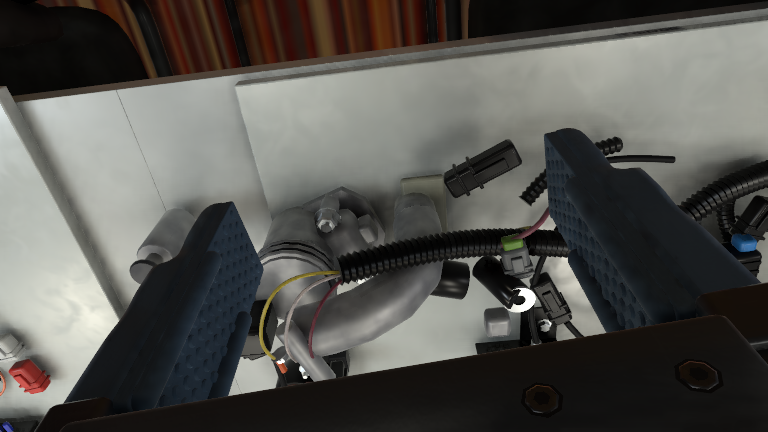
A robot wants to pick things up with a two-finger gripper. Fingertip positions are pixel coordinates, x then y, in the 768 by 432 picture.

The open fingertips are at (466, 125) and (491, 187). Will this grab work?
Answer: Yes

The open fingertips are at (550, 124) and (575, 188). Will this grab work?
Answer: No

